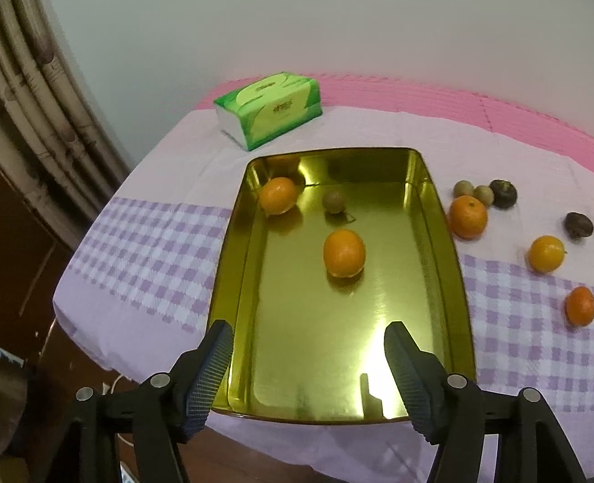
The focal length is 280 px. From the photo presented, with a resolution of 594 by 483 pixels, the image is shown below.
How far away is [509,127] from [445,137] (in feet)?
0.489

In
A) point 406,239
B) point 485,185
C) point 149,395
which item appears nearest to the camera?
point 149,395

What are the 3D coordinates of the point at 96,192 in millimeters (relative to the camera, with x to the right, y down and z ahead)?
(-823, -208, 916)

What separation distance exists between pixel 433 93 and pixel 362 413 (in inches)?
19.72

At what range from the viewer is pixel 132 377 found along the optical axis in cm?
22.0

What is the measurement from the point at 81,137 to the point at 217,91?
2.290ft

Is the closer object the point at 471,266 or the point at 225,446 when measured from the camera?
the point at 471,266

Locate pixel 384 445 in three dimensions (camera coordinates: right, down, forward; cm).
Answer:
(6.1, 14.4, 15.1)

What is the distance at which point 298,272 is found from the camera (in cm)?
24.6

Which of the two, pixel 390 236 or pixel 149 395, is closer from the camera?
pixel 149 395

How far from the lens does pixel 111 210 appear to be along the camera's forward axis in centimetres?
36.2

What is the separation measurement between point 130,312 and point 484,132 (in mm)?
524

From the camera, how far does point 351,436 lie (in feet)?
0.525

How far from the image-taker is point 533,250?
0.633ft

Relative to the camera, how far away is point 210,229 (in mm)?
292

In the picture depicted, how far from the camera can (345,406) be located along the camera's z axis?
6.83 inches

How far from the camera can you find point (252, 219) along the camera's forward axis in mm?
277

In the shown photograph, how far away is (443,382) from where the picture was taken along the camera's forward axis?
0.067m

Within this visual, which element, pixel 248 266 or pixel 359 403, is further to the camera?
pixel 248 266

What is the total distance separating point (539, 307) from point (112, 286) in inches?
17.83

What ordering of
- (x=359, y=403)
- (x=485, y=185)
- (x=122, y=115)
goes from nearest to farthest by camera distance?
(x=359, y=403) < (x=485, y=185) < (x=122, y=115)

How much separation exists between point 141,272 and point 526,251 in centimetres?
41.5

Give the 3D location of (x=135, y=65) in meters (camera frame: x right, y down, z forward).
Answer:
(-0.472, -0.511, 0.586)
